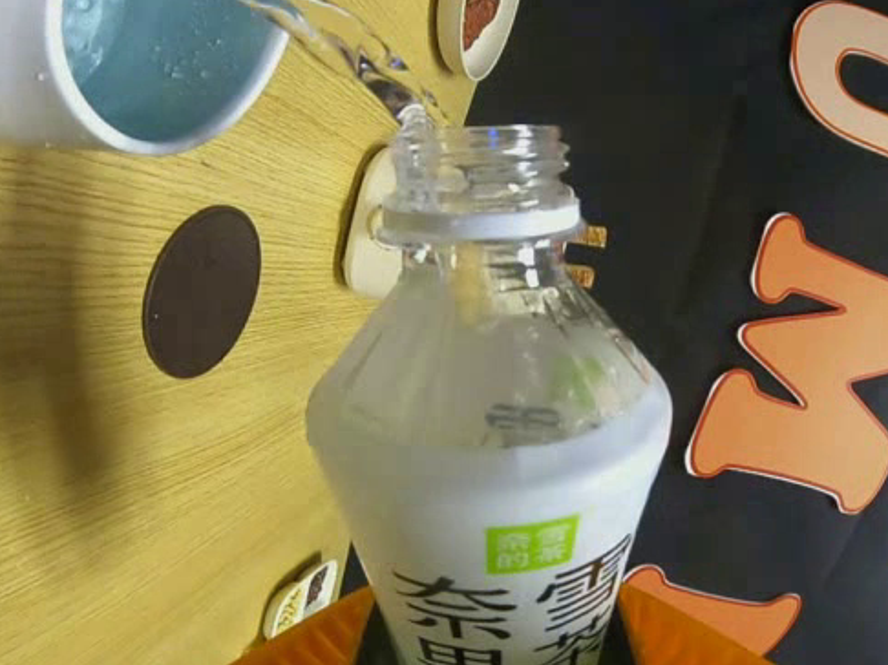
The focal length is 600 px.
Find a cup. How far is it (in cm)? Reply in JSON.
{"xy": [41, 46], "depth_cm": 5.8}
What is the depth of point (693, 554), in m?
0.677
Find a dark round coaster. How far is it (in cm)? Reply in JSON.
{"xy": [212, 256], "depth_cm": 27.4}
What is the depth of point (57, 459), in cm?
19.0
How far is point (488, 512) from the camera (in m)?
0.074
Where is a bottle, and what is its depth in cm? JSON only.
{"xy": [488, 408], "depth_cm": 7.7}
